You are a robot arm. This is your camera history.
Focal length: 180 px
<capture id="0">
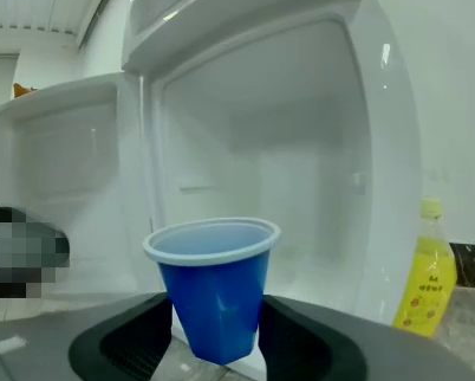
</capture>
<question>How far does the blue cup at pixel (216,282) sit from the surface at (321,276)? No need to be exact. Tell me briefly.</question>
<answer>I get 246 millimetres.</answer>
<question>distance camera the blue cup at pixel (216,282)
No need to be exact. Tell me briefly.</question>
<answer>About 64 millimetres.</answer>
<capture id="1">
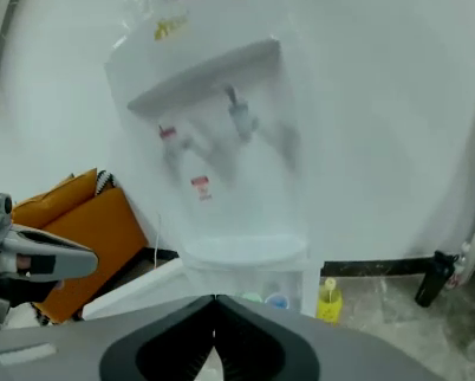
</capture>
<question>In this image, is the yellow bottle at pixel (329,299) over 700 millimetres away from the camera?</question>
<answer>no</answer>
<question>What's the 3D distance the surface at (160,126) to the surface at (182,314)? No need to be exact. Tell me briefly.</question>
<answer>Straight line: 297 millimetres.</answer>
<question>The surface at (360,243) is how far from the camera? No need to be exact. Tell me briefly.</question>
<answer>Around 568 millimetres.</answer>
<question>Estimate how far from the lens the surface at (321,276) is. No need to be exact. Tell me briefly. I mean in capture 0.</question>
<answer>It's roughly 244 millimetres from the lens.</answer>
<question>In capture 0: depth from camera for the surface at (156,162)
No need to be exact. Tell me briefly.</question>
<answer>Close to 234 millimetres.</answer>
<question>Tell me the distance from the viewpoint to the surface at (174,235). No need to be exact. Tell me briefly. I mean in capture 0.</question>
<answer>I'd estimate 95 millimetres.</answer>
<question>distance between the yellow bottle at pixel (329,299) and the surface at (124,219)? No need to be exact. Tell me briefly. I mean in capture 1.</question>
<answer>Approximately 1028 millimetres.</answer>
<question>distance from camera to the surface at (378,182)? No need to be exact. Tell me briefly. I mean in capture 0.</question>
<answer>It's roughly 114 millimetres from the lens.</answer>
